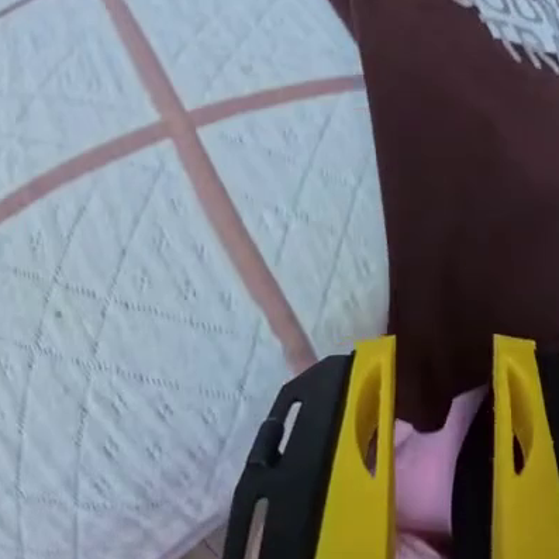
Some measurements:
(1) Compute the depth of the spot at pixel 123,414 in camera coordinates. Use mm.
Solution: approx. 175 mm
(2) Please tell me the depth of the spot at pixel 159,164 as seen from the camera. Use mm.
Solution: approx. 203 mm
(3) I'm checking: the spot at pixel 310,259 further than 280 mm from the camera? Answer yes or no.
Solution: no
(4) Please determine how far apart the spot at pixel 542,231 and the spot at pixel 447,310 are. Use mm.
Solution: approx. 104 mm
(5) Is the spot at pixel 447,310 more distant from the camera than 500 mm? Answer yes or no.
Solution: no
